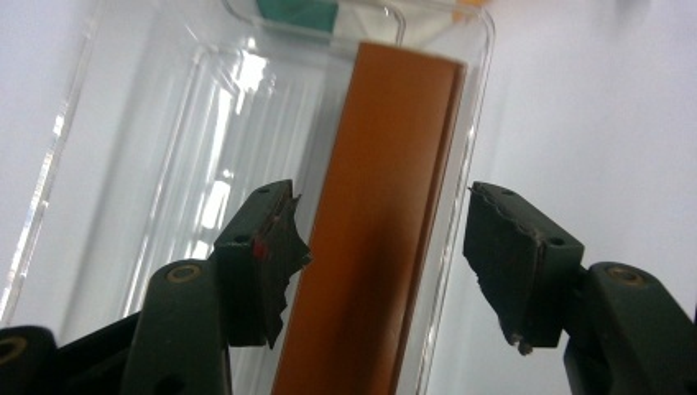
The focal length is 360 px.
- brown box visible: Yes
